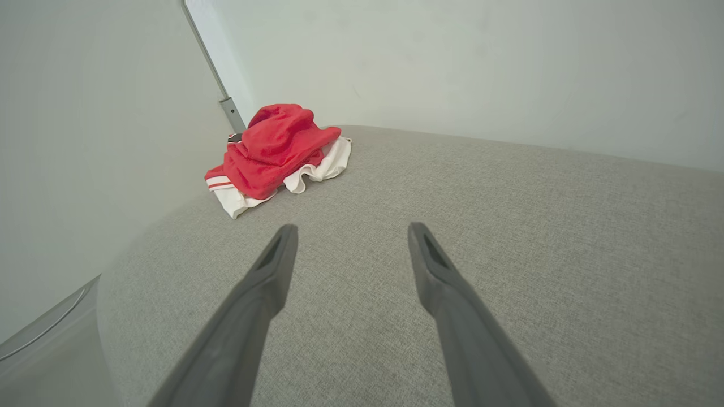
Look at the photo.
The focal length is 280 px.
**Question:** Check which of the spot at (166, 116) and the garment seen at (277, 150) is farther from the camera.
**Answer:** the spot at (166, 116)

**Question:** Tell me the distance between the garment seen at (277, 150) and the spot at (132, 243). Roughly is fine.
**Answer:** approximately 27 cm

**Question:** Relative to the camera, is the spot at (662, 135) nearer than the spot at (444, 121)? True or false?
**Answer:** true

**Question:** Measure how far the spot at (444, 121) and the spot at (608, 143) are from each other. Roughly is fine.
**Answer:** approximately 28 cm

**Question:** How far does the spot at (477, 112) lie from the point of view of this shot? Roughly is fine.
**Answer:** approximately 52 cm

